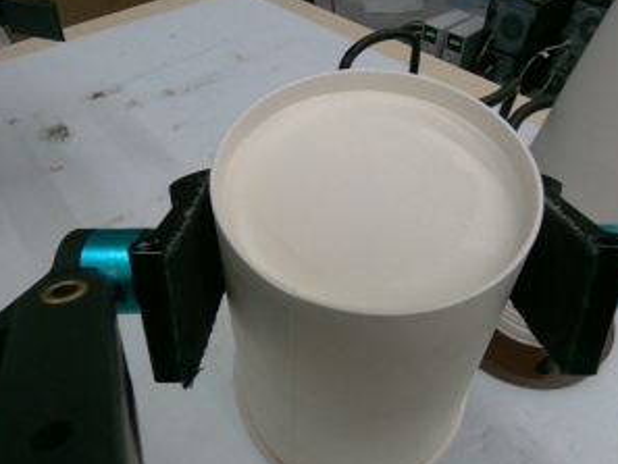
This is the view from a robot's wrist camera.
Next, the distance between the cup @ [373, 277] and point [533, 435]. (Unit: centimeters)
21.9 centimeters
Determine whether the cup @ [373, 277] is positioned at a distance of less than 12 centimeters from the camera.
yep
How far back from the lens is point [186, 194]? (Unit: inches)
3.6 inches
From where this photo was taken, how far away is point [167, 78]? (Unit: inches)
19.1 inches
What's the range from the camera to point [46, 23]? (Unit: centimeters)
30.2 centimeters
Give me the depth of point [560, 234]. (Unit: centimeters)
8.2 centimeters
